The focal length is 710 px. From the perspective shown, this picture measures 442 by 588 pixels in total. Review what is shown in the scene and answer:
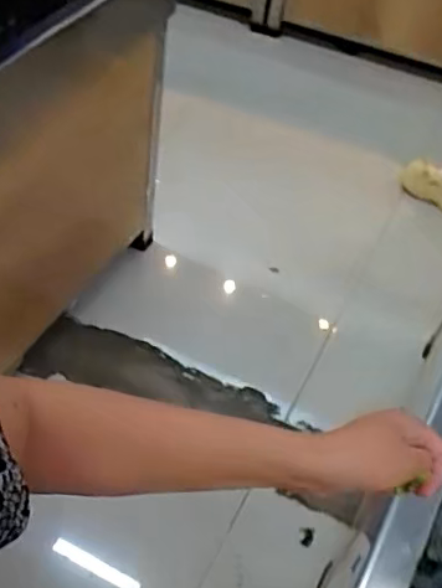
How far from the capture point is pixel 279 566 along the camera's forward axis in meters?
1.486

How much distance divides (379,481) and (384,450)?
2.2 cm

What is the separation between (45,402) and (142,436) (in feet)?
0.224

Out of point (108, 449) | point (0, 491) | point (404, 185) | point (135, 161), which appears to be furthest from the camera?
point (404, 185)

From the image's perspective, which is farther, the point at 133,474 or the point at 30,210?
the point at 30,210

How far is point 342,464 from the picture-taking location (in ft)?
1.574

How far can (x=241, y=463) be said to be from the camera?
0.475 metres

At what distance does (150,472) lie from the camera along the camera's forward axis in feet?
1.540

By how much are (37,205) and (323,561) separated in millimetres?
1156

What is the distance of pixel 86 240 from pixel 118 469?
5.139ft

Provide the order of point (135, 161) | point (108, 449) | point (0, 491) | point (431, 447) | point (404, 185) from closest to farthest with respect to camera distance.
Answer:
point (0, 491), point (108, 449), point (431, 447), point (135, 161), point (404, 185)

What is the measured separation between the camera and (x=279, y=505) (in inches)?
62.68

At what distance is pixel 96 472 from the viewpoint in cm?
46.5

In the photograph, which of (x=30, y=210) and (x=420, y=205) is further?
(x=420, y=205)

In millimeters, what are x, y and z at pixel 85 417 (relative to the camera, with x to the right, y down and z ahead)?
(-90, 81, 454)

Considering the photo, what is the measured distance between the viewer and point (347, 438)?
0.492 m

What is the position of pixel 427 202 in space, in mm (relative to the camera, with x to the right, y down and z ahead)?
(688, -300, 2474)

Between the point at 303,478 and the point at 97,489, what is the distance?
0.466 feet

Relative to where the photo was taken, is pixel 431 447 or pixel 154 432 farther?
pixel 431 447

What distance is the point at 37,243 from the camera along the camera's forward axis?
2.000 m

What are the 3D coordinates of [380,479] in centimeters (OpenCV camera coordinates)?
(10.9, 12.8, 48.9)

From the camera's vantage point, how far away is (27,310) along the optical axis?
7.083ft
